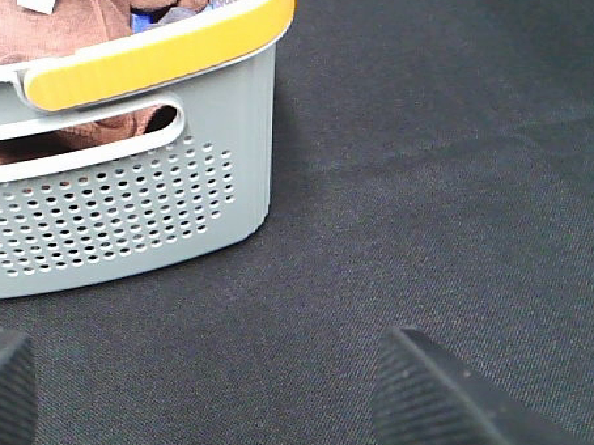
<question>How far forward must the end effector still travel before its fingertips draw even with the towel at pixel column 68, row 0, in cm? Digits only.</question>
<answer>42.0</answer>
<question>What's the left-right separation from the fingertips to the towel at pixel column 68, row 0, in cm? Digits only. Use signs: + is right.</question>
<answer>-9.7</answer>
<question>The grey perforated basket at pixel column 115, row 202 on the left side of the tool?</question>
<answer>Yes.</answer>
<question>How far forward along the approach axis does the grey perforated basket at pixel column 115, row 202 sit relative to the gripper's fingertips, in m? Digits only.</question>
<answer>0.250</answer>
